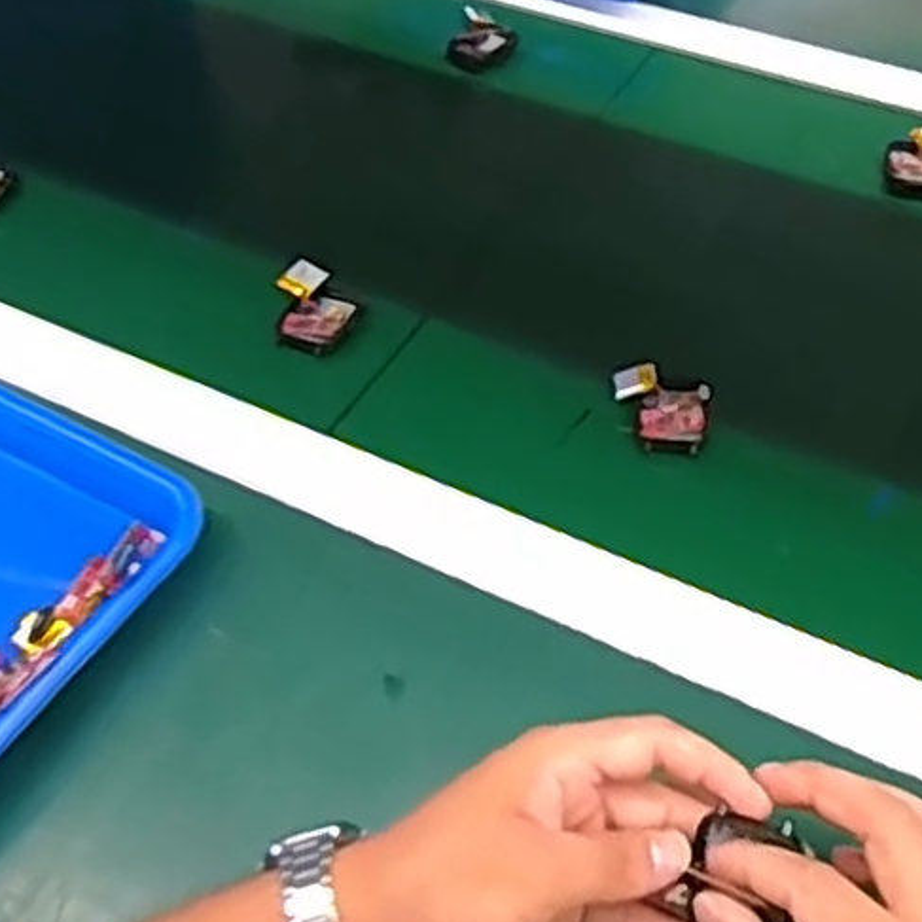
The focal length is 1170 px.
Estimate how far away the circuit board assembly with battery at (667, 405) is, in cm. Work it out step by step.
Endpoints: (613, 398), (712, 398)
True size: about 5.0 cm
Apparent size = 712 - 613 = 99 px
Depth = focal length * true size / apparent size = 1170 * 5.0 / 99 = 59.1 cm
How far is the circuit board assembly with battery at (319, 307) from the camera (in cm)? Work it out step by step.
Endpoints: (315, 262), (315, 355)
True size: about 5.1 cm
Apparent size = 355 - 262 = 93 px
Depth = focal length * true size / apparent size = 1170 * 5.1 / 93 = 64.2 cm
